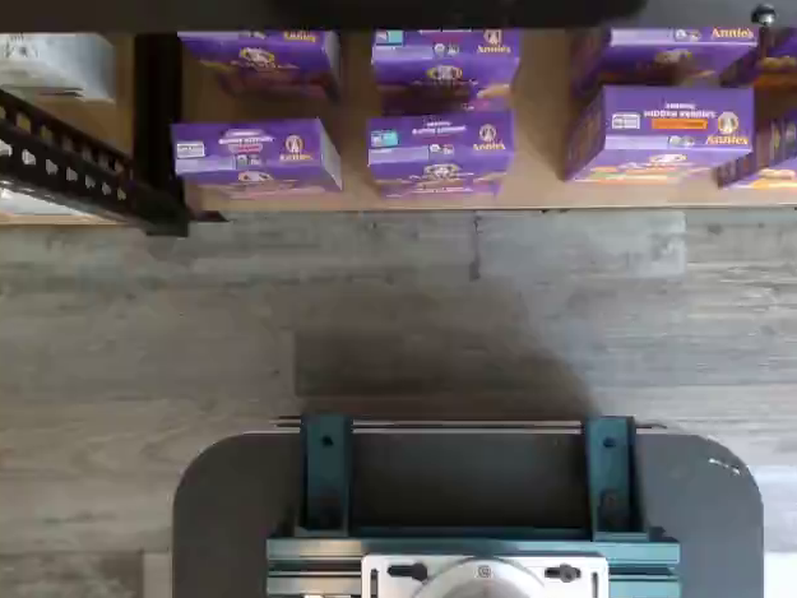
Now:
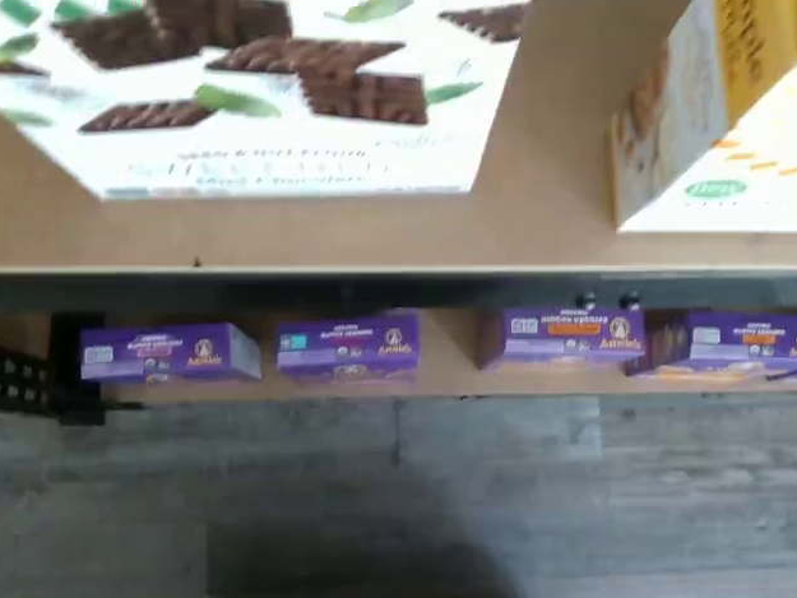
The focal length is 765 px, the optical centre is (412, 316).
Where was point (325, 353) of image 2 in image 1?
[418, 150]
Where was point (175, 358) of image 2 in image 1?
[266, 154]
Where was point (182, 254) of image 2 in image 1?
out of view
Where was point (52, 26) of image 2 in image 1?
out of view
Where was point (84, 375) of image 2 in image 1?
[178, 169]
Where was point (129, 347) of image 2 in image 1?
[220, 142]
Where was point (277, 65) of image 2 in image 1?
out of view
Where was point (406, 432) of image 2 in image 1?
[485, 247]
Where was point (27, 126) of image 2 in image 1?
out of view
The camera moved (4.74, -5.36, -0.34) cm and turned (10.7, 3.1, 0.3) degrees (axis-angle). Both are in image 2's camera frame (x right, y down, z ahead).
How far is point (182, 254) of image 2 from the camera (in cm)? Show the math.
Match in image 1: out of view, so can't triangulate
Depth by eye ≈ 28.8 cm
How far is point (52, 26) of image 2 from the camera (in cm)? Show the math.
Match in image 1: out of view, so can't triangulate
Depth by eye ≈ 17.1 cm
